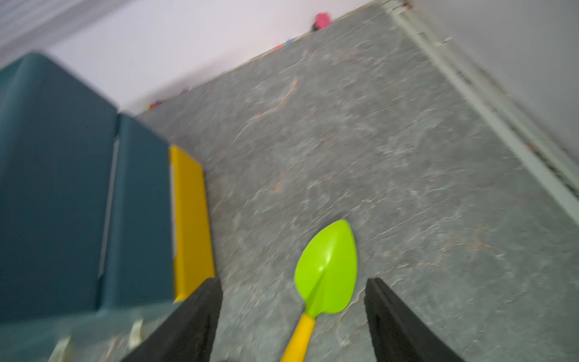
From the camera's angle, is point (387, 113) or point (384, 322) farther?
point (387, 113)

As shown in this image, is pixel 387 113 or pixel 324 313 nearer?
pixel 324 313

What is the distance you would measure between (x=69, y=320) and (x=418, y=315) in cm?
31.0

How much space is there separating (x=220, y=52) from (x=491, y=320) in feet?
1.885

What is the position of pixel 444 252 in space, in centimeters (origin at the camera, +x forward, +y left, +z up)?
(23.8, -18.1, -8.4)

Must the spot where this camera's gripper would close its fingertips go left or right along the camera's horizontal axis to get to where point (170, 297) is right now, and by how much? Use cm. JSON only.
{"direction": "left", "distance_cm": 12.3}

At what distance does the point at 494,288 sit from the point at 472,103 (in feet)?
0.767

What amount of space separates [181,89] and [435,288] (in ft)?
1.901

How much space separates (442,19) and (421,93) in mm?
209

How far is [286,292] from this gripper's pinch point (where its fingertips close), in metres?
0.189

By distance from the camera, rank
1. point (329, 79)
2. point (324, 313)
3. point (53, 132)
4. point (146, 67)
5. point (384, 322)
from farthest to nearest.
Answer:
point (146, 67)
point (329, 79)
point (324, 313)
point (53, 132)
point (384, 322)

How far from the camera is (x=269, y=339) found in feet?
0.809

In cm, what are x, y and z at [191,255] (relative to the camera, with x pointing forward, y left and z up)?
(25.1, 12.3, -9.1)

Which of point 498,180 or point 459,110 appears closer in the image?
point 498,180

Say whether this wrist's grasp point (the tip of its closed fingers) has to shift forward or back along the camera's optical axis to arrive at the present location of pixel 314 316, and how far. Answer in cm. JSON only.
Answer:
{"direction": "forward", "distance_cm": 14.2}

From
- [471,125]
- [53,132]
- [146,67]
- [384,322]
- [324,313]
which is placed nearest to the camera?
[384,322]

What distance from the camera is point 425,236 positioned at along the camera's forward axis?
9.79 inches

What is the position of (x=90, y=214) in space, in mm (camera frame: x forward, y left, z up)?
(170, 167, -30)

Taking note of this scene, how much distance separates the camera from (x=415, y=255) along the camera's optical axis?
0.243 meters

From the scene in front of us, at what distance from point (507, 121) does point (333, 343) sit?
36.0 centimetres

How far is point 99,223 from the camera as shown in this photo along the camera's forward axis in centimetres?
17.4

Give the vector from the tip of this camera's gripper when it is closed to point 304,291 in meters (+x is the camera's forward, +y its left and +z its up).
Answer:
(0.159, -0.017, -0.083)

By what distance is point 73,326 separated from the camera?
6.22 inches

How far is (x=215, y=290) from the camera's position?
0.091 metres

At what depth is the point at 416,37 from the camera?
37.3 centimetres

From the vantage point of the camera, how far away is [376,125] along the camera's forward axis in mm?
322

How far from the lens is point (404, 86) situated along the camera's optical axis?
338 millimetres
